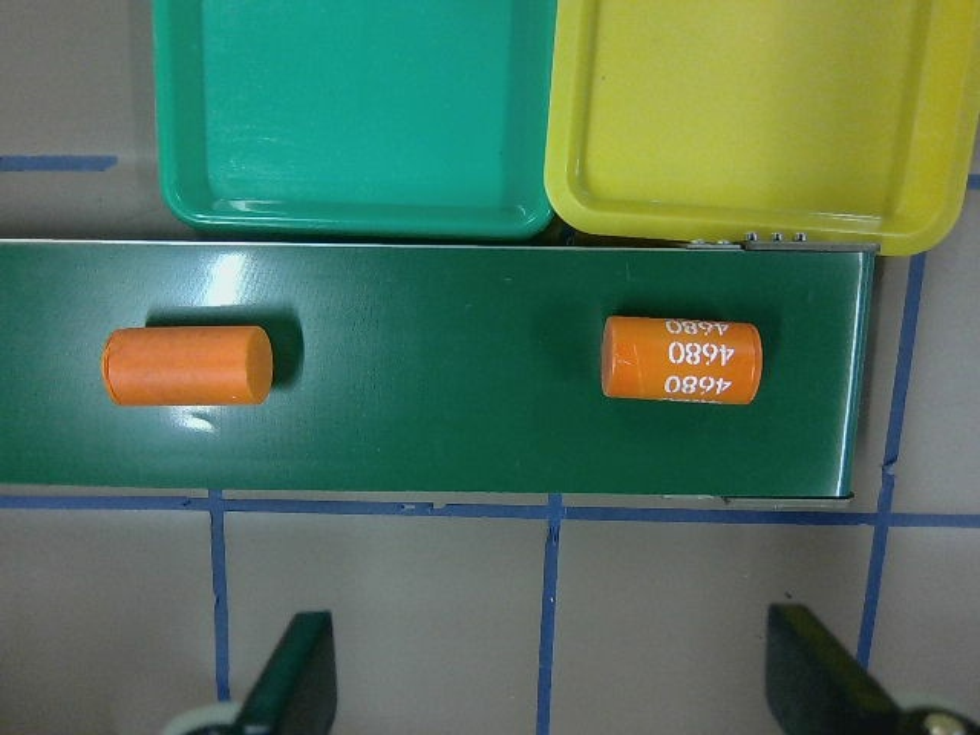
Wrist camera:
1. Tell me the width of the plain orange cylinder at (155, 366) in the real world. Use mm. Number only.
44
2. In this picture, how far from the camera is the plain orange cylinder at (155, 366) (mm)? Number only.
392
